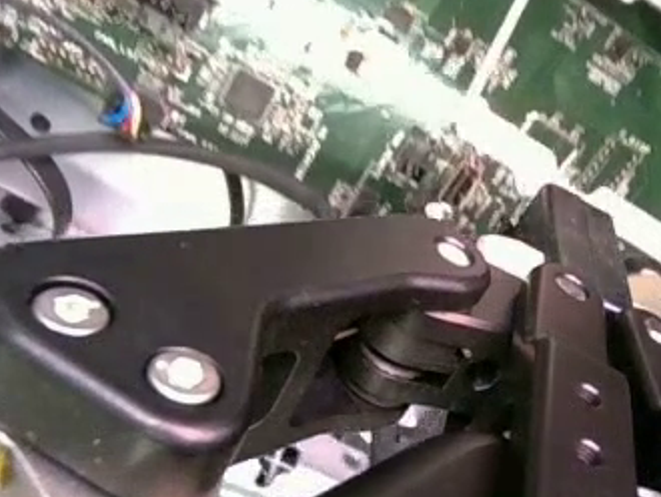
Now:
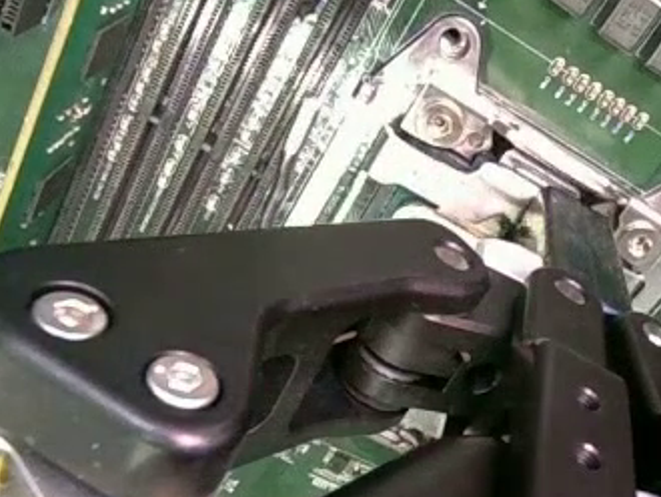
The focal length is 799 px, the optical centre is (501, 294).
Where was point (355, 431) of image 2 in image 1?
on the gripper
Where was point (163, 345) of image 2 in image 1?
on the gripper
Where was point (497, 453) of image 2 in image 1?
on the gripper
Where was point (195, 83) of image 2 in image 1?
out of view
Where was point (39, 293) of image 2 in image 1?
on the gripper
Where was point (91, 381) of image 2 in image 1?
on the gripper
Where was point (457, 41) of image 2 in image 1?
out of view
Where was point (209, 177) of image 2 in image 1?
out of view
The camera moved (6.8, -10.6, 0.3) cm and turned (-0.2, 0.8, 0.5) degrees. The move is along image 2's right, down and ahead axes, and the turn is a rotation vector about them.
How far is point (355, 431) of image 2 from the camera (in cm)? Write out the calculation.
Same point in image 1: it moves with the camera, so can't triangulate
Depth by eye ≈ 10.8 cm
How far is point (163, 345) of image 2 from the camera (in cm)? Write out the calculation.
Same point in image 1: it moves with the camera, so can't triangulate
Depth by eye ≈ 7.2 cm
